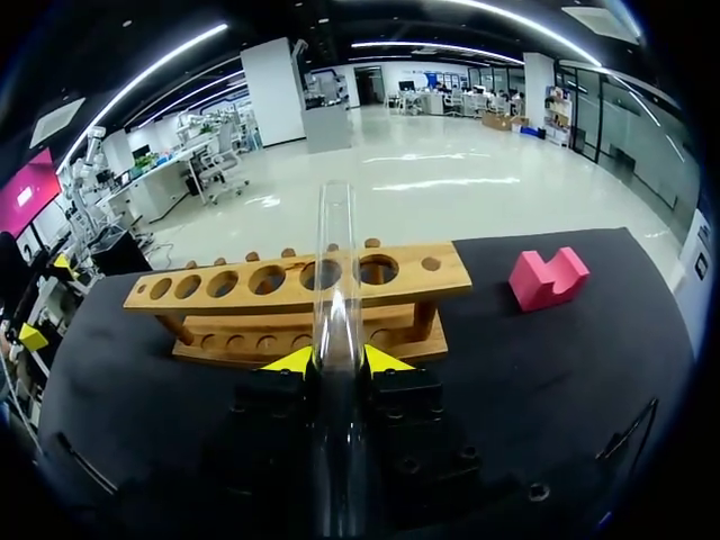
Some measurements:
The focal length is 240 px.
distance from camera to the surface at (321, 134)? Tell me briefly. The surface at (321, 134) is at a depth of 325.8 cm.
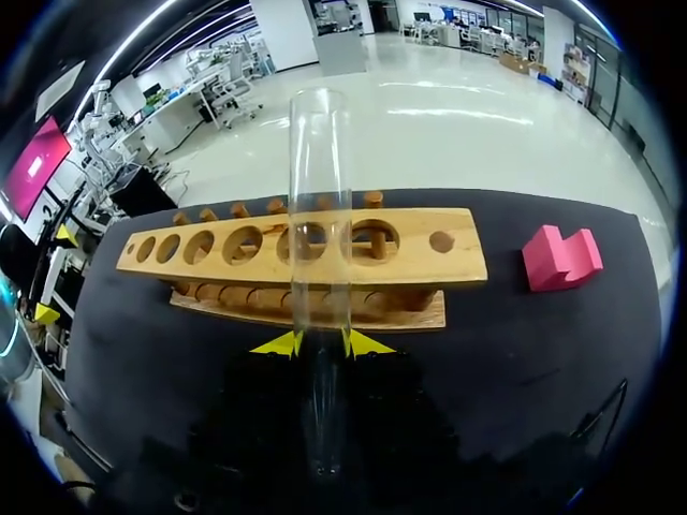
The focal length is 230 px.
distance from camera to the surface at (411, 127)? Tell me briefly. The surface at (411, 127) is at a depth of 166.0 cm.
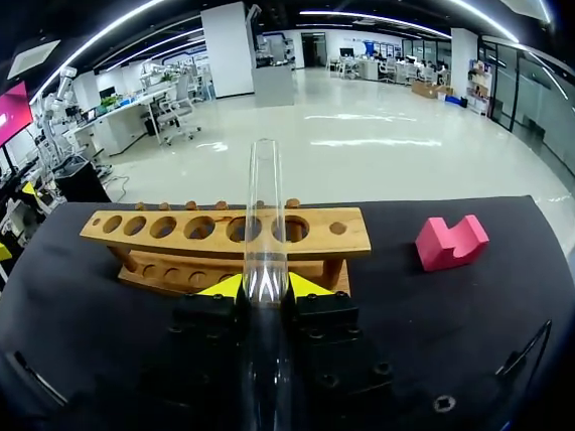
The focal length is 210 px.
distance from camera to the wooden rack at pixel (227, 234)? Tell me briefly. The wooden rack at pixel (227, 234) is at a depth of 12.8 cm.
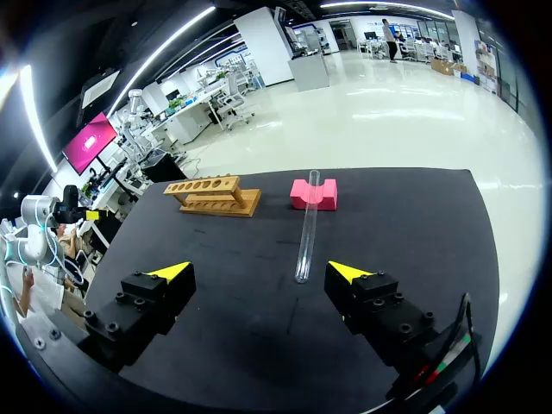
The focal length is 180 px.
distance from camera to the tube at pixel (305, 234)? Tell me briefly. The tube at pixel (305, 234) is at a depth of 29.6 cm.
